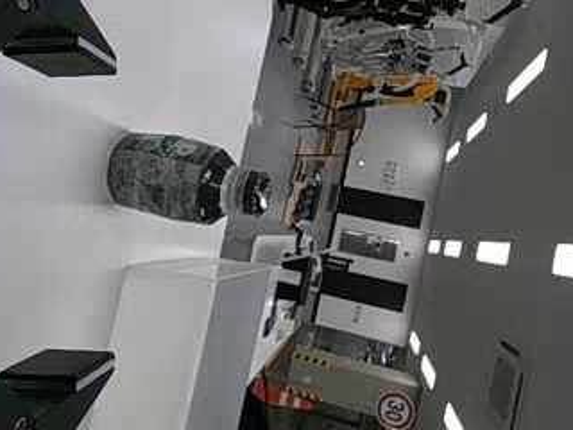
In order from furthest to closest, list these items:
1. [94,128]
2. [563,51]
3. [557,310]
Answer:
[563,51] → [557,310] → [94,128]

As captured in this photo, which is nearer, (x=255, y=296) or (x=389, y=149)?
(x=255, y=296)

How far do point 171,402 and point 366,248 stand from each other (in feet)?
26.932

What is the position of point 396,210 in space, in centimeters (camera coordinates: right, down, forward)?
(233.1, -9.4, 811.6)

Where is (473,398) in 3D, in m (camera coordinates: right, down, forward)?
(2.293, 2.255, 4.636)

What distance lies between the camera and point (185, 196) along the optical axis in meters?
0.311

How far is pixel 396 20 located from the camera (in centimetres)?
290.5

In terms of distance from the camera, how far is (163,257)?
1.501 feet

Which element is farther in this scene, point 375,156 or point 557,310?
point 375,156

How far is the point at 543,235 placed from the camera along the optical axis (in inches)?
148.58

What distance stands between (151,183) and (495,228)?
18.356 feet

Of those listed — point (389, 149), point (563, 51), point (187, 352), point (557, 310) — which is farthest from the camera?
point (389, 149)

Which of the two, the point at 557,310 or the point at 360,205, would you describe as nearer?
the point at 557,310

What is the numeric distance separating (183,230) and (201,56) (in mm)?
209

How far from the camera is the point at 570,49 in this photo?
3986 millimetres

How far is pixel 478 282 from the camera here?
17.358ft

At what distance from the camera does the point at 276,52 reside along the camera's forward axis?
10.972 feet

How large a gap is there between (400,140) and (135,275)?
26.566 feet

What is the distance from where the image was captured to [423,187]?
7934 mm

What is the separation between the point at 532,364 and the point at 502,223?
2.010 m

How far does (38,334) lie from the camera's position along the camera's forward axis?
291 millimetres

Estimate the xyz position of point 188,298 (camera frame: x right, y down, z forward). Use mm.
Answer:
(-91, 79, 368)

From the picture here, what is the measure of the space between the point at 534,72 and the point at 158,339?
5804mm
